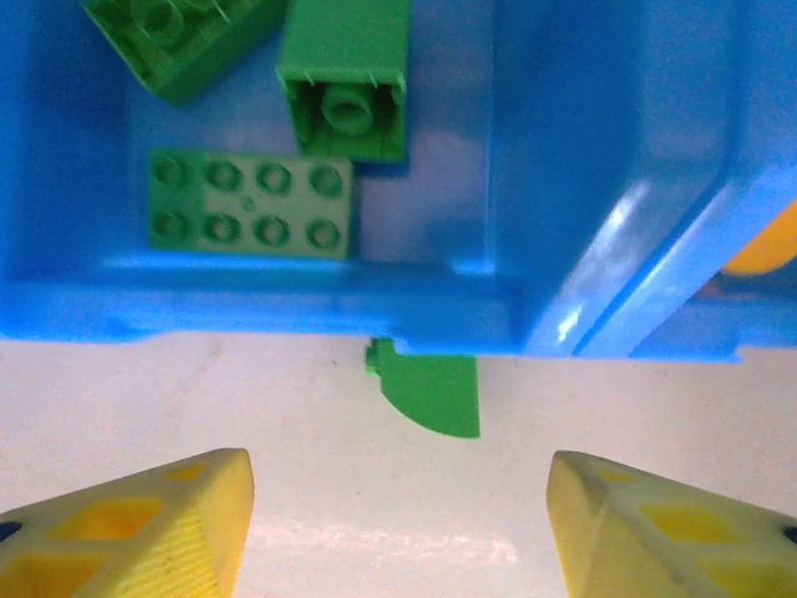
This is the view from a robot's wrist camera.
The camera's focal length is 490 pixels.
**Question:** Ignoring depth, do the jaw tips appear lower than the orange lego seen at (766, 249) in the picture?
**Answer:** yes

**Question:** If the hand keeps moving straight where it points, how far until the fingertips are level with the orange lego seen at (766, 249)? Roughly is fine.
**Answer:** roughly 53 millimeters

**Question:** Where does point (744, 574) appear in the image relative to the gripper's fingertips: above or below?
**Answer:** below

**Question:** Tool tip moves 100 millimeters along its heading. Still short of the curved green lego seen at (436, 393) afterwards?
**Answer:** no

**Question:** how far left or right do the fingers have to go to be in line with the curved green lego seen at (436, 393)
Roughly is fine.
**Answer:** right 10 millimeters

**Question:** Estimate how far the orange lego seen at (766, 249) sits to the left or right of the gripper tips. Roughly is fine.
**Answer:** right 97 millimeters

